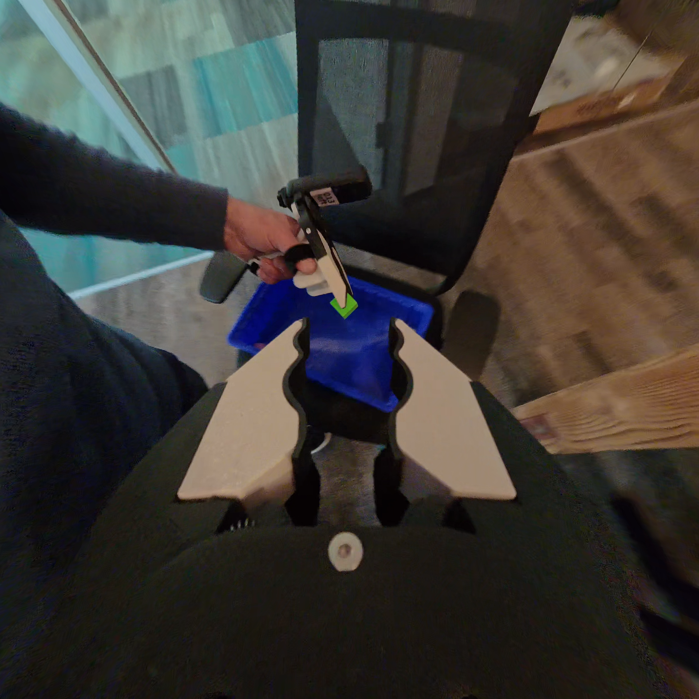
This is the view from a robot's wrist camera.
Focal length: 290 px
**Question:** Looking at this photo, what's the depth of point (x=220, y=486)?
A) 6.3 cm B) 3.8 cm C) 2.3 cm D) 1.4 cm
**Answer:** A

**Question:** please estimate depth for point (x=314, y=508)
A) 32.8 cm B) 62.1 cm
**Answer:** B

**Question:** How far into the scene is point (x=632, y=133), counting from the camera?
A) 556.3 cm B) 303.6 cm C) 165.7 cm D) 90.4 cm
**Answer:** C

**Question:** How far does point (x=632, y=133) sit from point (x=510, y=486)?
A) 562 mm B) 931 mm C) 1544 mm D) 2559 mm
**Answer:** D

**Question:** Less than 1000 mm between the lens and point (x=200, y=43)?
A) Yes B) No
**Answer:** B

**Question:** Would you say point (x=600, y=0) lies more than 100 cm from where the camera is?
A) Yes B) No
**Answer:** A

